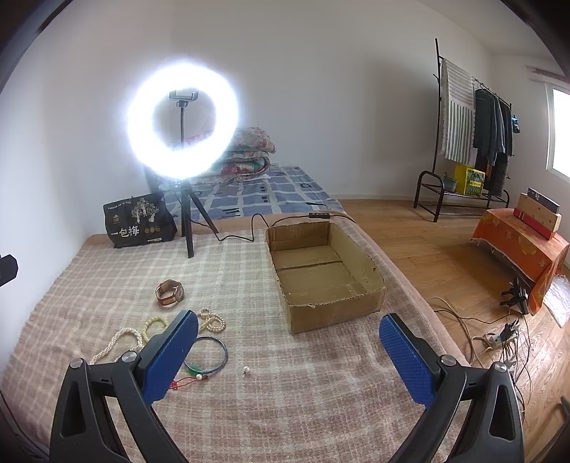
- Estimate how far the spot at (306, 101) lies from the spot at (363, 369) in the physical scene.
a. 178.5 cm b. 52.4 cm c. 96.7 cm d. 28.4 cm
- a
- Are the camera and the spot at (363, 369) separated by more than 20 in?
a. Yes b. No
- b
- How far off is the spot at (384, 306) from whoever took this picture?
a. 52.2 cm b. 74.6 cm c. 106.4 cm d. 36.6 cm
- d
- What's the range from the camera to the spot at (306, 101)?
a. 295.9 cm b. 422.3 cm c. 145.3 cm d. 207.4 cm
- c
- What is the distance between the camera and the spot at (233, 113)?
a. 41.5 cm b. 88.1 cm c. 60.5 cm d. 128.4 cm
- a
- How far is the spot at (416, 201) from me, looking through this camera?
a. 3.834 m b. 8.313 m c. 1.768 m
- c
